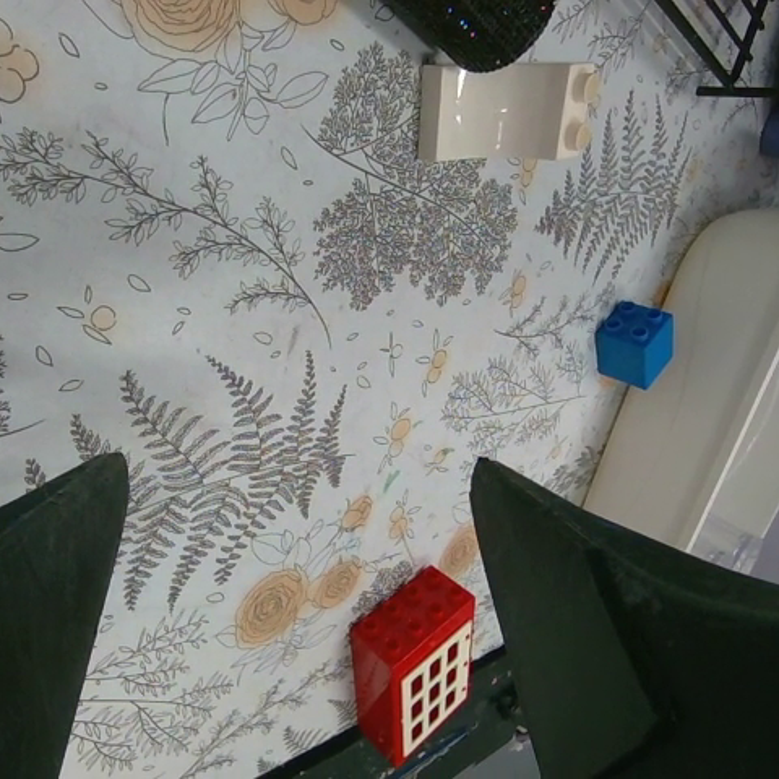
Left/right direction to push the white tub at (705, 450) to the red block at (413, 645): left.
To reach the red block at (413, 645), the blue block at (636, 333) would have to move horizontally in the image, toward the left.
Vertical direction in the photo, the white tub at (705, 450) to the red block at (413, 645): down.
